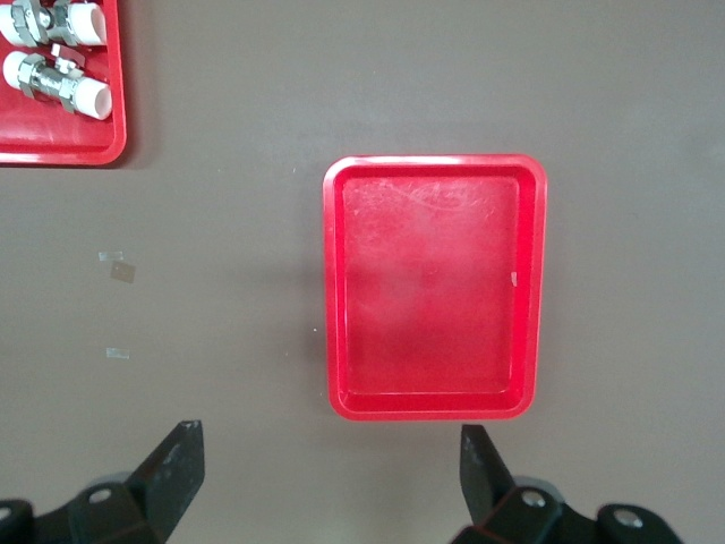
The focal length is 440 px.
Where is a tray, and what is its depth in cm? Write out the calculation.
Position in the image: (436, 285)
Endpoints: (435, 155), (435, 419)
Span in pixels = 419 − 155 = 264 px
Real span ≈ 33.1 cm
Depth = focal length × real span ÷ span in pixels = 440 × 33.1 ÷ 264 = 55.2 cm
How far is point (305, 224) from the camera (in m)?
0.55
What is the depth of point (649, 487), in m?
0.61
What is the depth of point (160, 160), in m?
0.54
